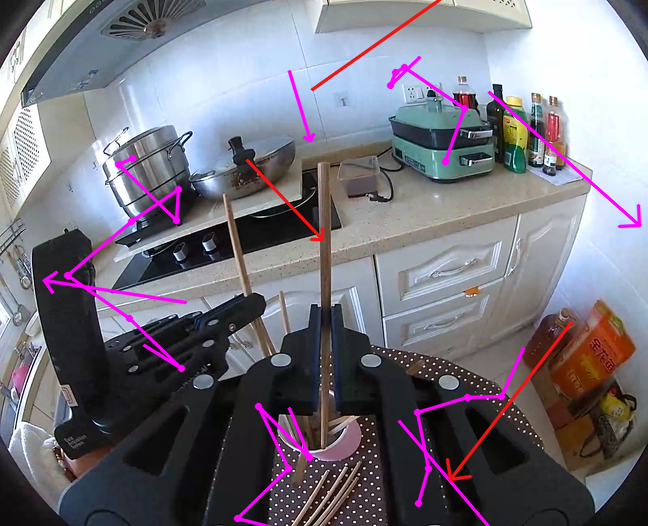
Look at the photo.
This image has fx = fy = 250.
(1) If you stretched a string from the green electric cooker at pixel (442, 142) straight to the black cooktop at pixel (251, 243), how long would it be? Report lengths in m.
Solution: 0.529 meters
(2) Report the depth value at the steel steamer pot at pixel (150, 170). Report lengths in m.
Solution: 0.548 meters
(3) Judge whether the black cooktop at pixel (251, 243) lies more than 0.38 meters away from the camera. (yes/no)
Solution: yes
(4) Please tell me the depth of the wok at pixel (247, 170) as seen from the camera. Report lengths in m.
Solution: 0.514 meters
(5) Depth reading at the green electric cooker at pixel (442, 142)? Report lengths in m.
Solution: 0.531 meters
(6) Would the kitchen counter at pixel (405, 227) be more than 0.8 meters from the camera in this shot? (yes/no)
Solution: no
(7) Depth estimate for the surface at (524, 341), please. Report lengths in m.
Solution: 0.862 meters
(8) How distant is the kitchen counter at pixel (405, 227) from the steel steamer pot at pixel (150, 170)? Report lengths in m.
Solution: 0.679 meters
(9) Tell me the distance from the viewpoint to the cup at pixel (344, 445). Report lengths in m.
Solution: 0.214 meters
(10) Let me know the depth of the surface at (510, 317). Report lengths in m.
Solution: 0.771 meters
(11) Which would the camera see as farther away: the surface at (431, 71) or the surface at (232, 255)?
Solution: the surface at (431, 71)
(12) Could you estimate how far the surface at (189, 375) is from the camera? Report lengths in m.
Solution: 0.093 meters
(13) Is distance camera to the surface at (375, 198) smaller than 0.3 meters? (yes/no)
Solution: no
